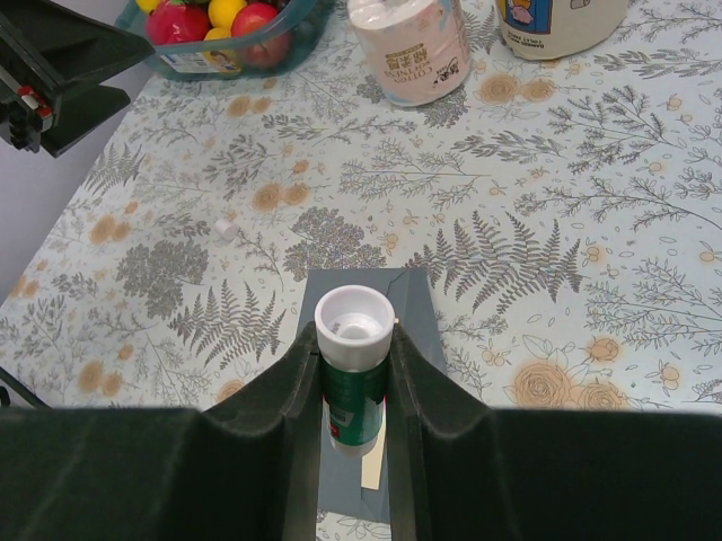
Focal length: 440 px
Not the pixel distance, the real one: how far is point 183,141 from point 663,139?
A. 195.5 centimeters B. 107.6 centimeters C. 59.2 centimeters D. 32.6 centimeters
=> C
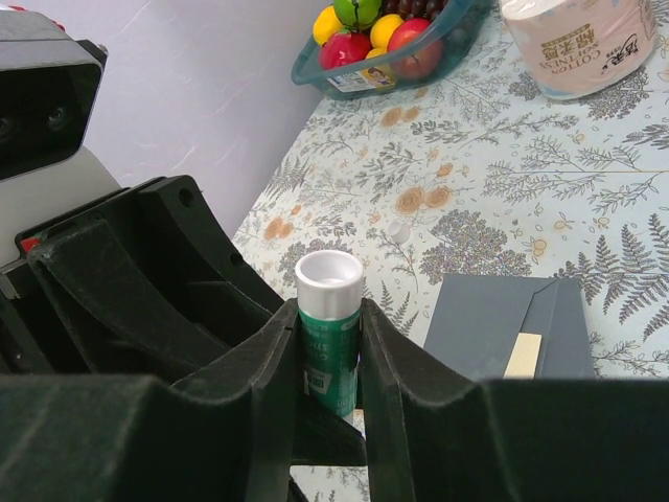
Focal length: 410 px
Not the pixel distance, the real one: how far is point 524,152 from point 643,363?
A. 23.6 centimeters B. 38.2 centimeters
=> A
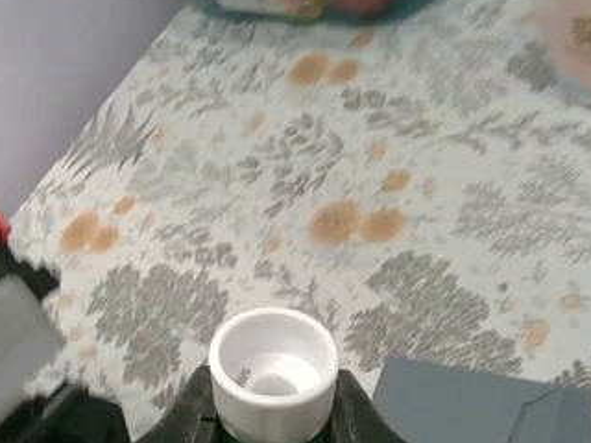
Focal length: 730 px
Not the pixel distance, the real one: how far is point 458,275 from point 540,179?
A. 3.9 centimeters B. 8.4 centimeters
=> B
